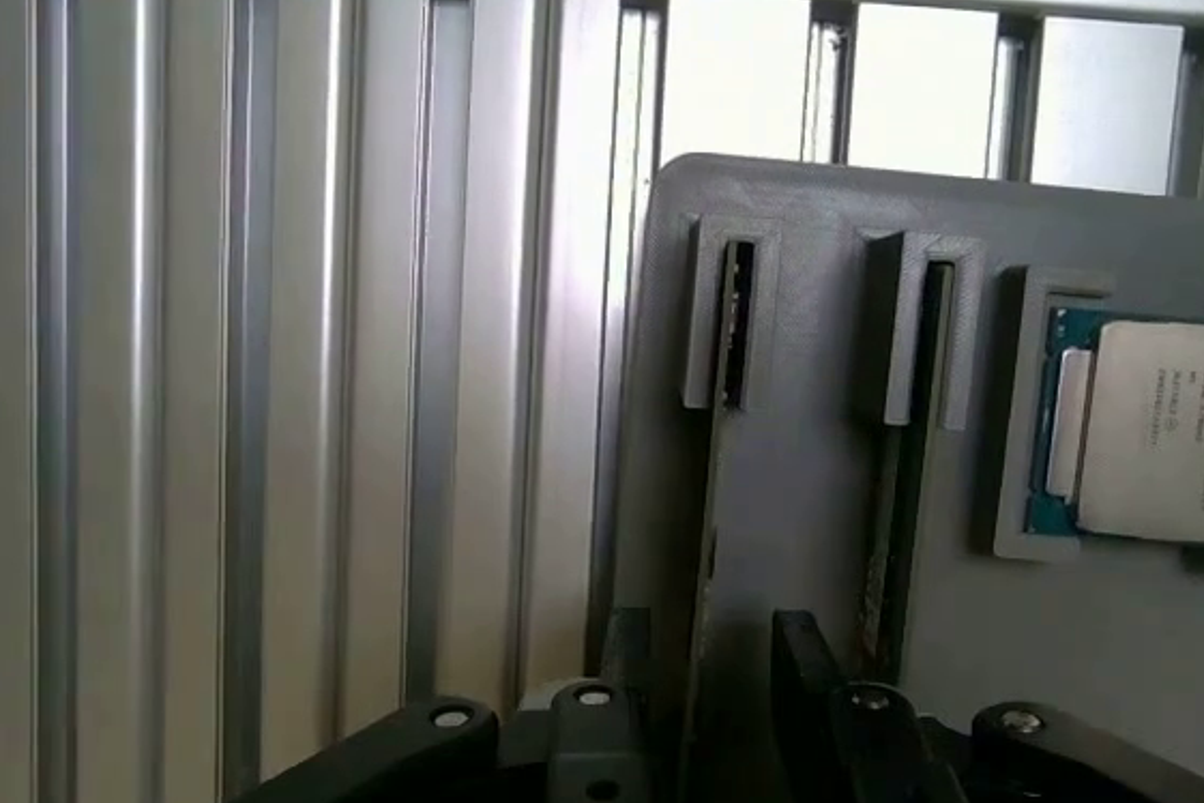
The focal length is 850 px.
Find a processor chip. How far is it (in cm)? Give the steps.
Location: (1172, 417)
Endpoints: (1163, 540), (1181, 322)
Size in the image = √((1181 - 1163)² + (540 - 322)²) = 219 px
True size ≈ 4.2 cm
Depth = focal length · true size / size in the image = 850 · 4.2 / 219 = 16.3 cm
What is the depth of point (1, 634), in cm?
18.2
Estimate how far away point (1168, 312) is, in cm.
17.4
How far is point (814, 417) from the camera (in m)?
0.174
